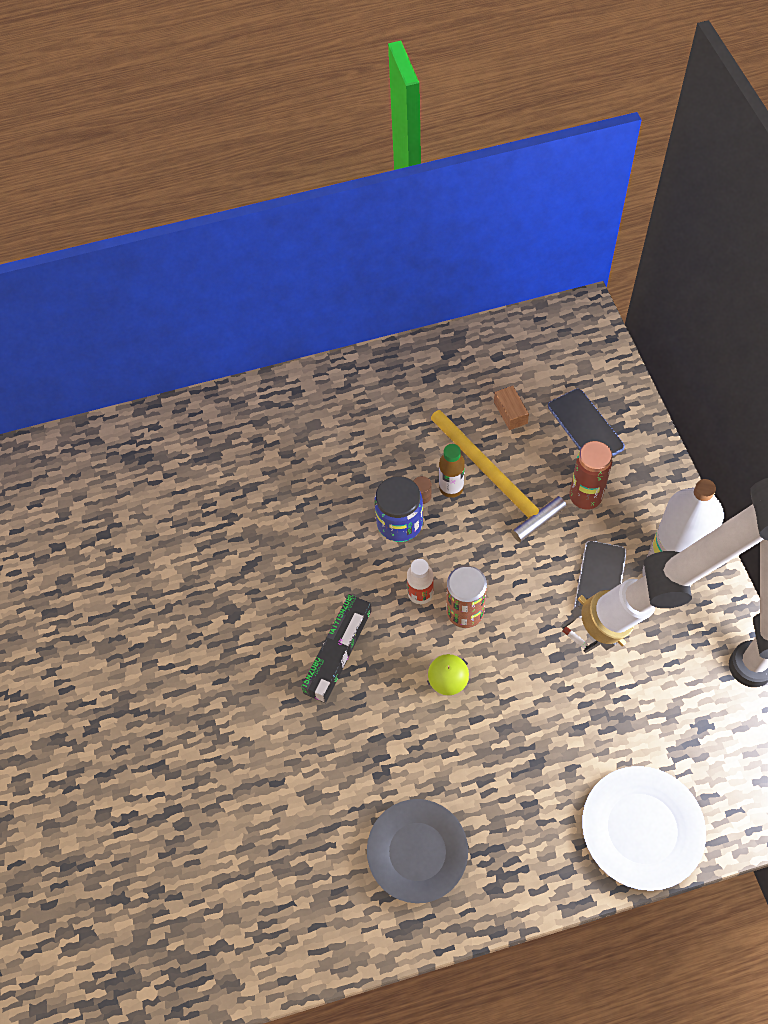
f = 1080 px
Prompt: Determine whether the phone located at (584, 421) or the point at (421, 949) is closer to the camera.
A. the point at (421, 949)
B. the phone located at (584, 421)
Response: A.

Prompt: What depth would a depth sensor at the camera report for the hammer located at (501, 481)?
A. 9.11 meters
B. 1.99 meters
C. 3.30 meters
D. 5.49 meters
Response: B.

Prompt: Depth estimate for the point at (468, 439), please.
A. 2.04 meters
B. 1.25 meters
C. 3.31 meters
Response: A.

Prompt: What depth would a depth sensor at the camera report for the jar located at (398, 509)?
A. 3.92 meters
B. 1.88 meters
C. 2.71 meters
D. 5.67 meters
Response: B.

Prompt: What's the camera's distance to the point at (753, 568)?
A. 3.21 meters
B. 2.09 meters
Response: B.

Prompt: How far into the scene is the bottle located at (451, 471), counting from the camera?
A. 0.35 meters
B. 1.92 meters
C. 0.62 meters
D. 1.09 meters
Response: B.

